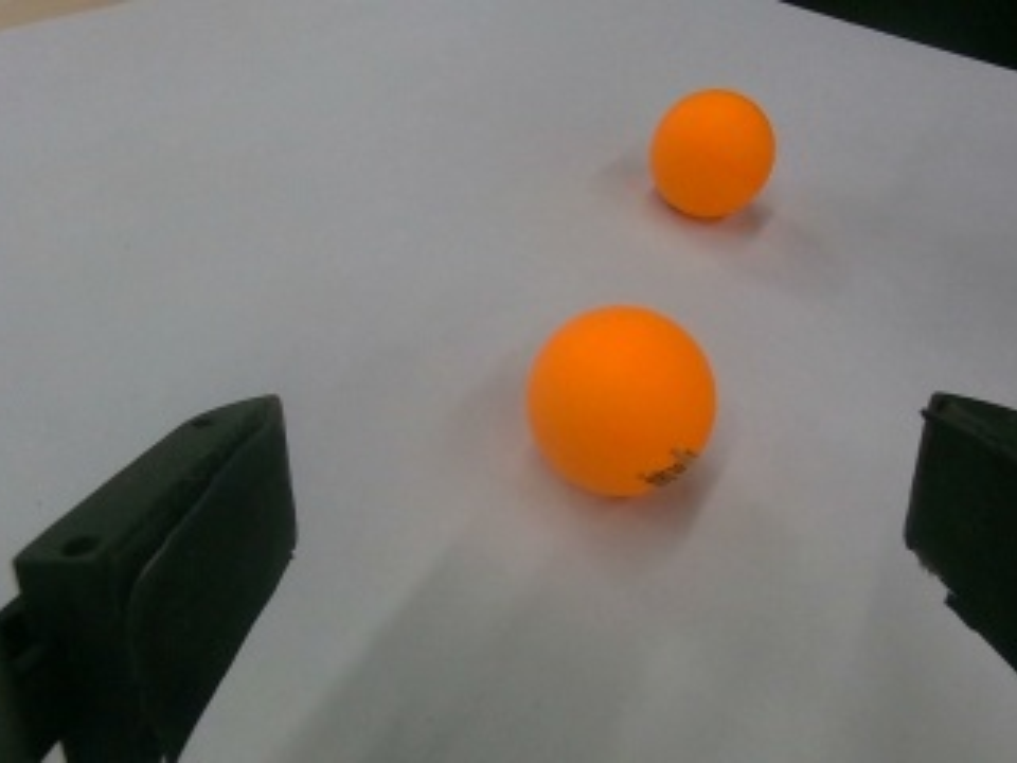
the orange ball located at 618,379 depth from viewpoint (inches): 5.2
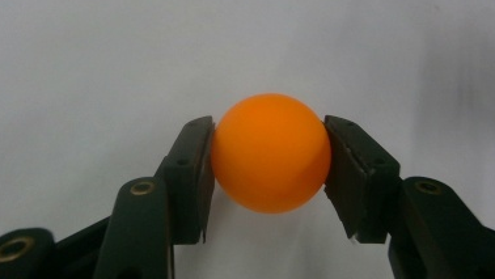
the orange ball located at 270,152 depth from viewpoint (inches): 2.9
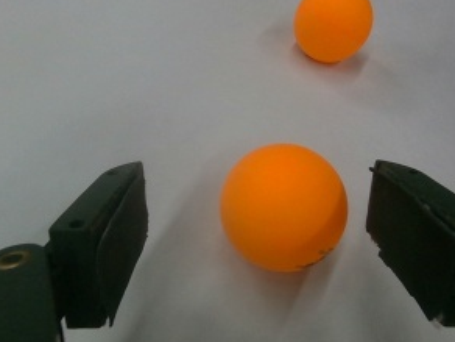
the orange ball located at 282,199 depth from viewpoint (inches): 3.6
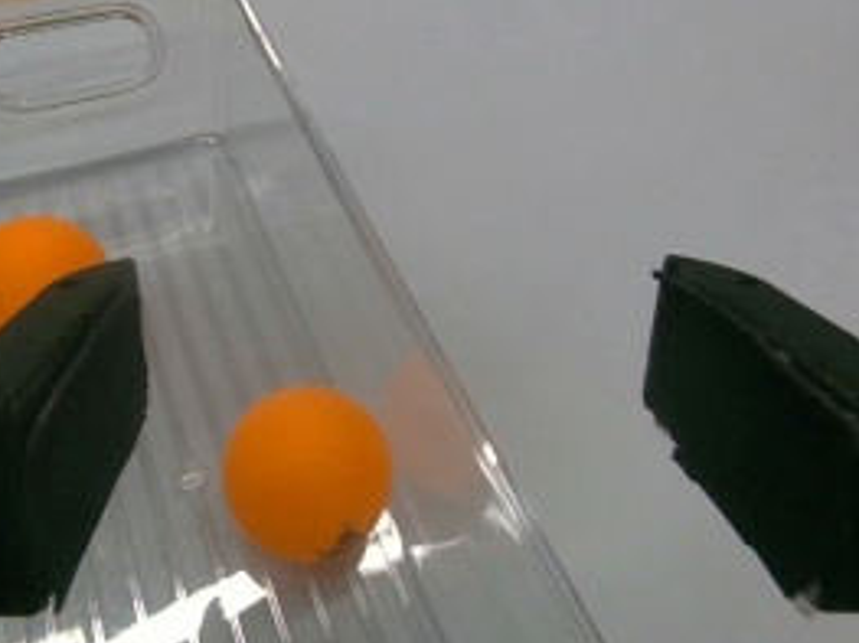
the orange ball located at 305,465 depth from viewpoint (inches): 6.3
